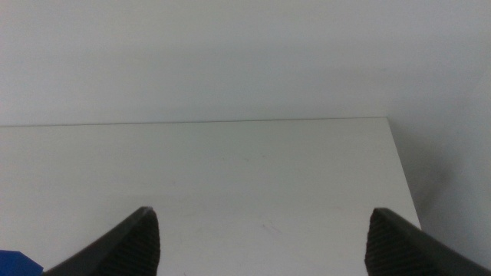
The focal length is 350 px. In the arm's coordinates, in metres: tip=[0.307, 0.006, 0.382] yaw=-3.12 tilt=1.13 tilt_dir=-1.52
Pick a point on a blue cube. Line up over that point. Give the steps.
Blue cube: pixel (16, 264)
Going straight down, the gripper lands: below the picture
Gap right in the picture ~ -0.280 m
Gap up in the picture ~ 0.110 m
Picture right, in the arm's axes = (cos(yaw), sin(yaw)) = (cos(-3.12), sin(-3.12)) = (-1.000, -0.022)
Picture up, in the arm's axes = (-sin(yaw), cos(yaw)) = (0.022, -1.000)
Move = gap right * picture right + gap up * picture up = -0.280 * (-1.000, -0.022) + 0.110 * (0.022, -1.000) = (0.282, -0.104) m
Goal = tip + move = (0.307, 0.006) + (0.282, -0.104) = (0.589, -0.098) m
Distance to move = sqrt(0.282**2 + (-0.104)**2) = 0.301 m
Lined up before moving (within 0.02 m)? 0.301 >= 0.02, so no
